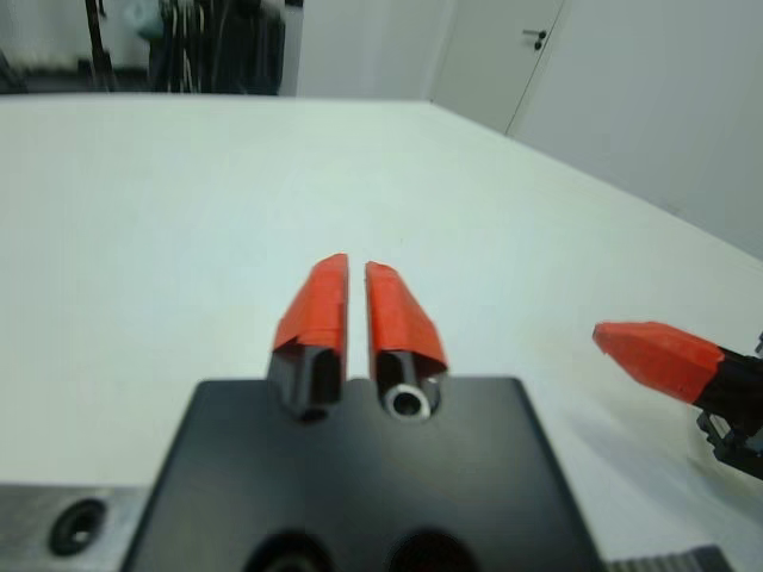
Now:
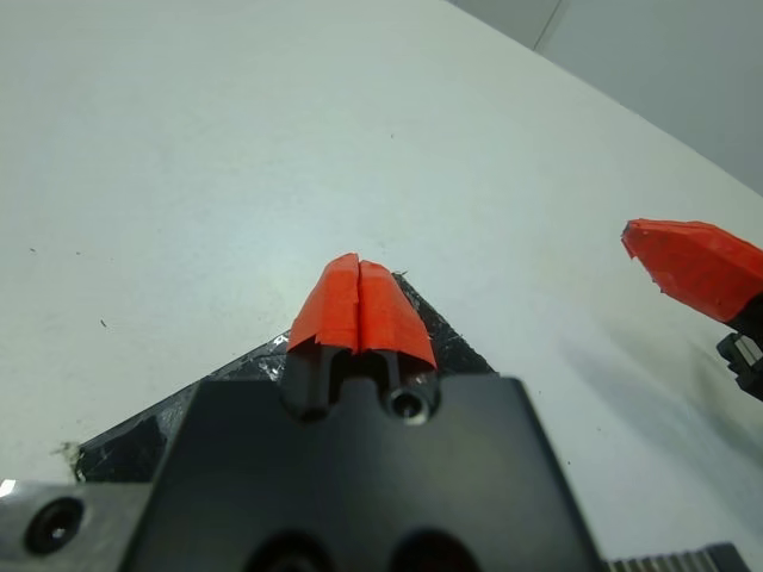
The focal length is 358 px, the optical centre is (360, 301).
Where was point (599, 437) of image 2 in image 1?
[607, 502]
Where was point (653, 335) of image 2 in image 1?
[647, 405]
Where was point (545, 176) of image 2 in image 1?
[533, 272]
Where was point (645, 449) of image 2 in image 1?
[649, 509]
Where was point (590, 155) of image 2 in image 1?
[571, 245]
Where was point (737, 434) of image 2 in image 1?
[735, 487]
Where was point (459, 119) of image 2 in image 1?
[455, 234]
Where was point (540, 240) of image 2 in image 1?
[536, 330]
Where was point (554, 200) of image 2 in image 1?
[544, 293]
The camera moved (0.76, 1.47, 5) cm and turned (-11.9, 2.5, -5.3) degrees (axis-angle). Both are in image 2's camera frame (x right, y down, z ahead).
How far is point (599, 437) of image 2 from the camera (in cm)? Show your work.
Same point in image 1: (607, 502)
Lens distortion: small
Corrected for the turn = (607, 502) rotated by (11.9, -2.5, 5.3) degrees = (550, 428)
Disparity in x = 550 - 599 = -49 px
Pixels from centre = 550 - 360 = 190 px
Depth = (focal length * move right - pixels from centre * move ahead) / disparity = (358 * 0.76 - 190 * 5) / (-49) = (272.08 - 950) / (-49) = -677.92 / (-49) = 13.8 cm
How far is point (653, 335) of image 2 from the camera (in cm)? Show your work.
Same point in image 1: (647, 405)
Lens distortion: small
Corrected for the turn = (647, 405) rotated by (11.9, -2.5, 5.3) degrees = (604, 349)
Disparity in x = 604 - 653 = -49 px
Pixels from centre = 604 - 360 = 244 px
Depth = (focal length * move right - pixels from centre * move ahead) / disparity = (358 * 0.76 - 244 * 5) / (-49) = (272.08 - 1220) / (-49) = -947.92 / (-49) = 19.3 cm
